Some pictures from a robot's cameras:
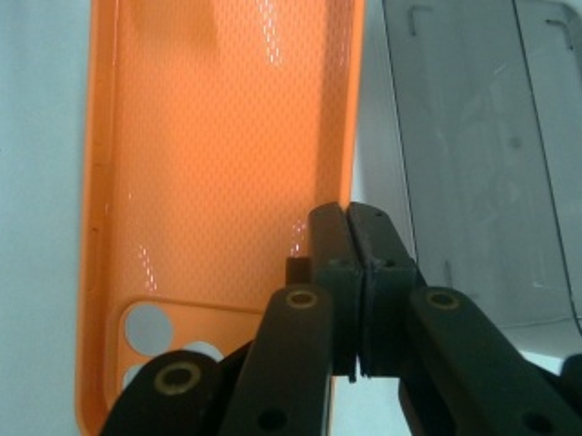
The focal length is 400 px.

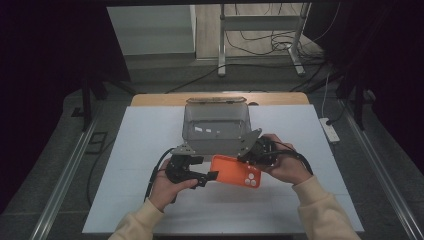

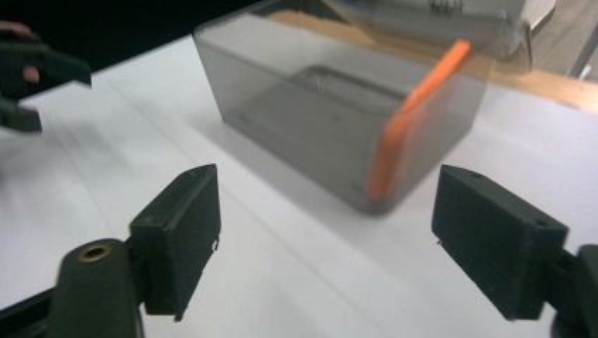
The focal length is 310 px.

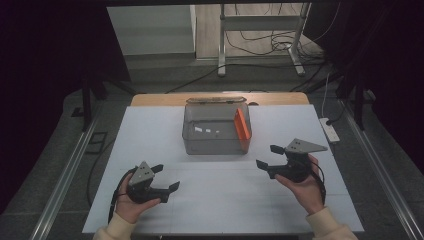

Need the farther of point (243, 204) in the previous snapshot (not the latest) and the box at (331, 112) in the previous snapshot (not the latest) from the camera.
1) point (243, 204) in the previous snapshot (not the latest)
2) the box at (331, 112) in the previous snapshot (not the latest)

1)

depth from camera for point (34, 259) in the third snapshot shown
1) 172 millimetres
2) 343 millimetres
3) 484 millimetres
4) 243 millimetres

4)

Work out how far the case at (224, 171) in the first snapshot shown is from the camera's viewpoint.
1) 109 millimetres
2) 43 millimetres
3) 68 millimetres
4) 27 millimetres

1)

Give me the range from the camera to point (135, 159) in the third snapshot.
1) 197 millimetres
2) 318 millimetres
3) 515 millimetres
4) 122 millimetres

2)

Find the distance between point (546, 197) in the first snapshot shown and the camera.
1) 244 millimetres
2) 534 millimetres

1)

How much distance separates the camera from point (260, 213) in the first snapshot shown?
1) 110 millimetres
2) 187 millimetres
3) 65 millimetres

1)

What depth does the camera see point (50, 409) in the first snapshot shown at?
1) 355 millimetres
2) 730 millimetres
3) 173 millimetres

3)

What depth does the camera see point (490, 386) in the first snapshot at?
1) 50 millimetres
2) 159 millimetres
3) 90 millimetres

1)

